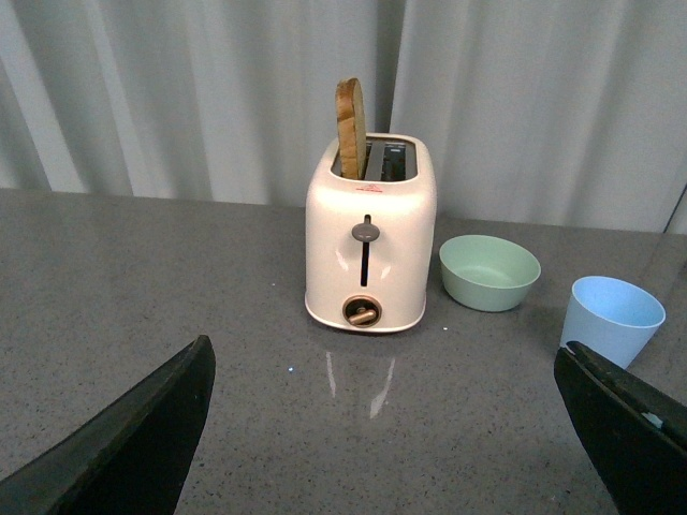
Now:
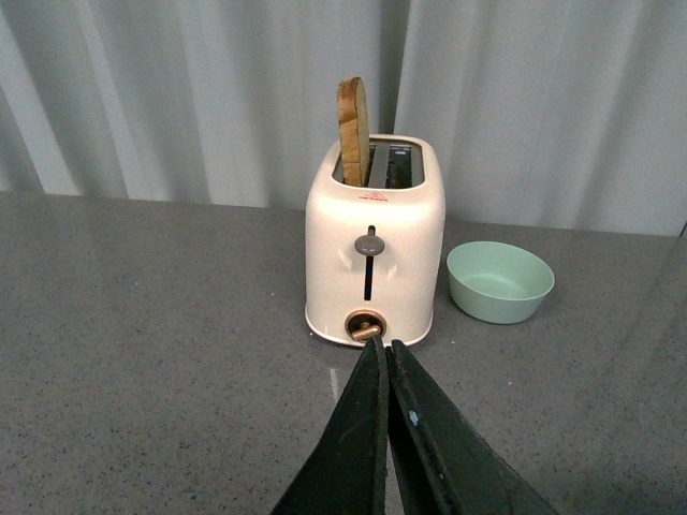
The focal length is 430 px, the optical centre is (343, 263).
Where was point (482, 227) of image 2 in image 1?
[475, 224]
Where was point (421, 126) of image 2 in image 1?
[416, 124]
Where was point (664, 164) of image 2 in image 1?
[648, 163]
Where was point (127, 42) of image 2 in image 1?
[134, 45]
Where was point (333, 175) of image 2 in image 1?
[331, 169]
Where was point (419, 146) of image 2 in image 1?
[413, 144]
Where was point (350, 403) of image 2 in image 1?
on the gripper
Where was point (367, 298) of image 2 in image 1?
[364, 284]
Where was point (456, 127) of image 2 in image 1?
[449, 127]
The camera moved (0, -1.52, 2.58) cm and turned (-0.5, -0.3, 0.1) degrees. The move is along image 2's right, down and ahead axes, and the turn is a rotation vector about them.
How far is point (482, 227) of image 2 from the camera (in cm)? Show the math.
In image 1: (475, 224)
Lens distortion: small
Corrected for the turn = (475, 224) rotated by (0.5, 0.3, -0.1) degrees = (478, 220)
Parallax in y = 220 - 227 = -7 px, too small to triangulate
Depth ≈ 68.7 cm
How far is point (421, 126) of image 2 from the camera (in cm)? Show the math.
In image 1: (416, 124)
Lens distortion: small
Corrected for the turn = (416, 124) rotated by (0.5, 0.3, -0.1) degrees = (418, 120)
Parallax in y = 120 - 126 = -6 px, too small to triangulate
Depth ≈ 61.0 cm
